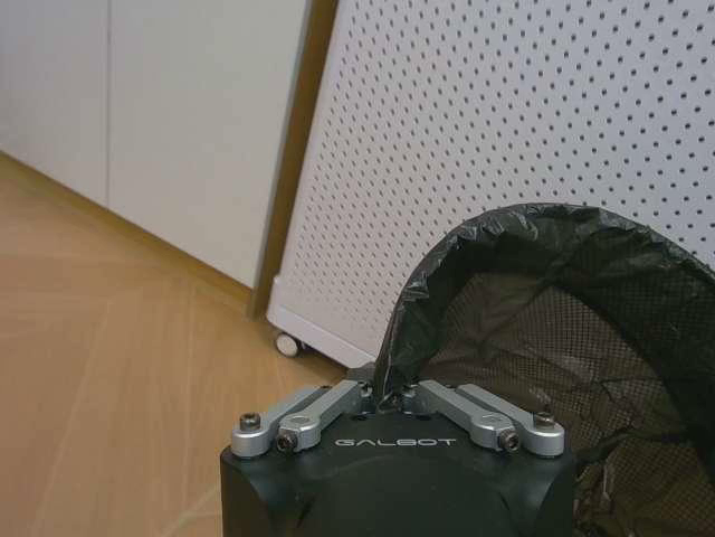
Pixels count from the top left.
- Determine whether point (284,165) is positioned farther from the camera than point (3,120).
- no
- Seen from the camera, which is farther off, point (329,374) or point (48,158)?
- Point (48,158), it's more distant.
- camera to point (514,141) distance pls
(in m)
- Maybe 0.502 m.
- What's farther from the viewpoint: point (607,186) or point (234,106)?
- Point (234,106), it's more distant.
